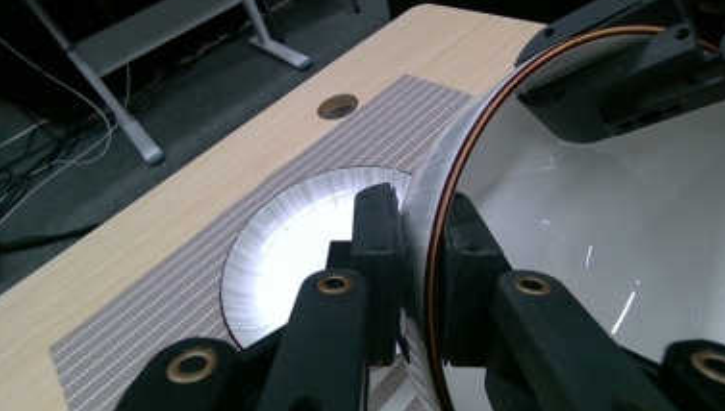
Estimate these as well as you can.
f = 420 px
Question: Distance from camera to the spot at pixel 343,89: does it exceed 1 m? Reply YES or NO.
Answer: NO

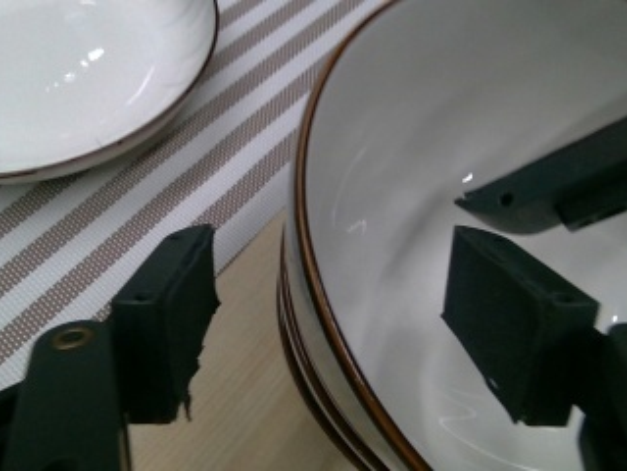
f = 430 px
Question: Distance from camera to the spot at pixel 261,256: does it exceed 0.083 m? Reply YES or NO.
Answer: YES

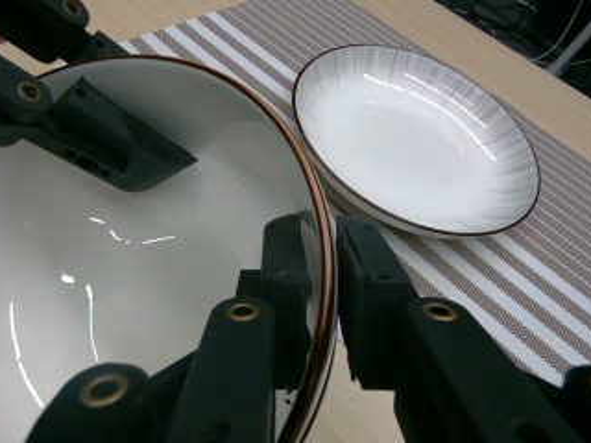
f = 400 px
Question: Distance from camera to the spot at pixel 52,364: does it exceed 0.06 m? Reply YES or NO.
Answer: YES

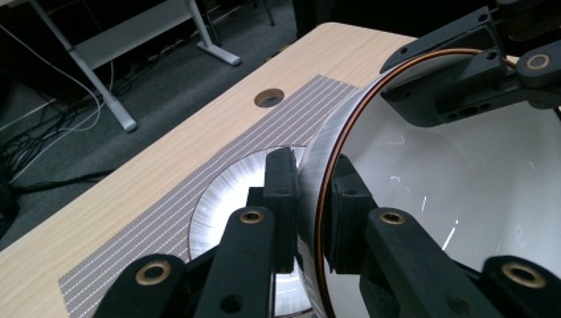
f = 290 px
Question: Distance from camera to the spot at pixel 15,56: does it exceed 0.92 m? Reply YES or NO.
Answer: YES

